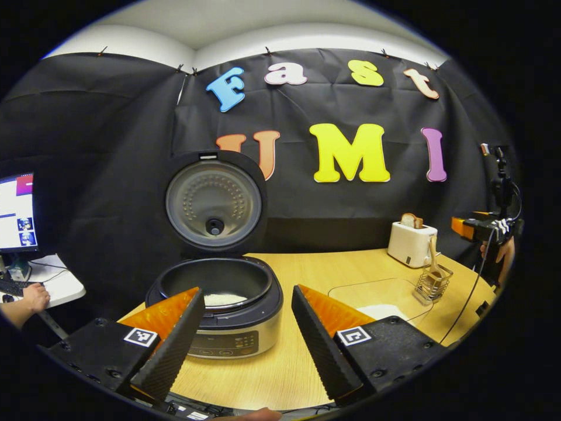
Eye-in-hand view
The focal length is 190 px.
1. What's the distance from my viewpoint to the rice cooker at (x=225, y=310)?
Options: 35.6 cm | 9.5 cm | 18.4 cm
18.4 cm
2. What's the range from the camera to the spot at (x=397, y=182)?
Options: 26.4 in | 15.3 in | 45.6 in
26.4 in
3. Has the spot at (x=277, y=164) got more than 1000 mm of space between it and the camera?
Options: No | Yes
No
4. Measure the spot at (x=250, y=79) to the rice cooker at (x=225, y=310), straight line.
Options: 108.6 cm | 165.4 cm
108.6 cm
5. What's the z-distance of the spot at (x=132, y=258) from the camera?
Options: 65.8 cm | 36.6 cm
65.8 cm
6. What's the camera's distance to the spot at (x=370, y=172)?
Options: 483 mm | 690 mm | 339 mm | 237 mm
690 mm
